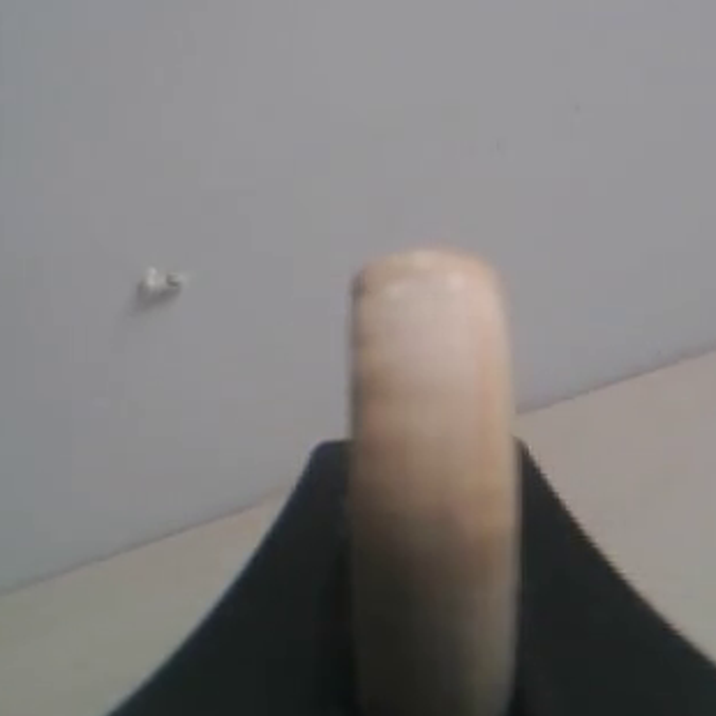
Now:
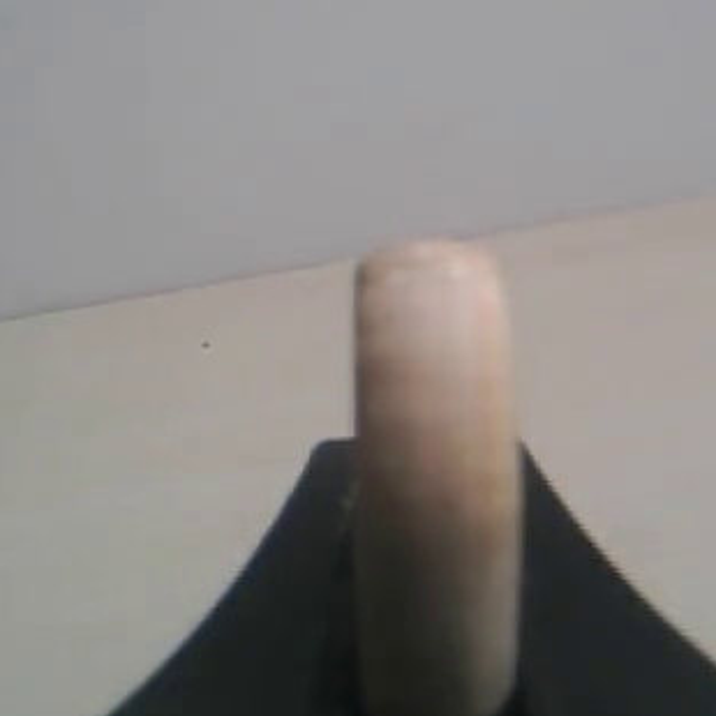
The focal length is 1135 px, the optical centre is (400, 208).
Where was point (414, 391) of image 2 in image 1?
moved
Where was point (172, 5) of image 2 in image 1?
out of view
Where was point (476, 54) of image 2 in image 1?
out of view
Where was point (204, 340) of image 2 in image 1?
out of view
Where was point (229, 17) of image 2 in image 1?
out of view
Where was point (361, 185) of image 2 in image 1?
out of view
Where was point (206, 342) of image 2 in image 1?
out of view
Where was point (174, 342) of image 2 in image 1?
out of view
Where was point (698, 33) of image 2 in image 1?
out of view
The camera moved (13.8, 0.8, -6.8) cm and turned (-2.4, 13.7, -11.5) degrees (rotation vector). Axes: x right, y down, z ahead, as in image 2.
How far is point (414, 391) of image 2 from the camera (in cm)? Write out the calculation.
Match in image 1: it moved, so can't triangulate
Estimated depth ≈ 7.9 cm
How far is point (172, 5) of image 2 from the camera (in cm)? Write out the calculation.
Match in image 1: out of view, so can't triangulate
Estimated depth ≈ 53.1 cm
